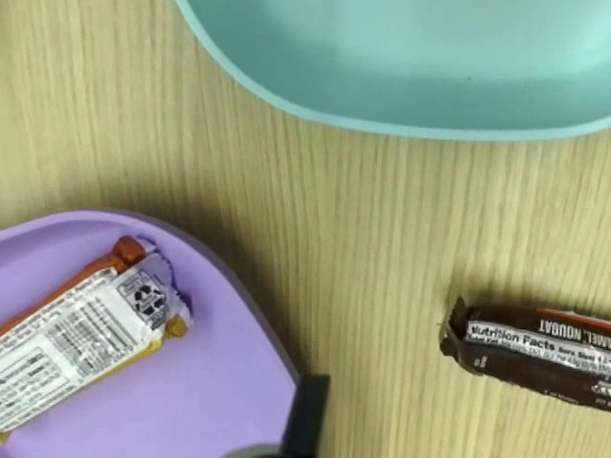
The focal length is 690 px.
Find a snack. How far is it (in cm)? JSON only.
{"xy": [106, 318], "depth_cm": 27.5}
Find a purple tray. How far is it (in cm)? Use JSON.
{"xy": [195, 403], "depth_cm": 32.5}
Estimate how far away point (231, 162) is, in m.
0.27
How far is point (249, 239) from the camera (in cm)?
28.6
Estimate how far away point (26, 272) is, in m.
0.30
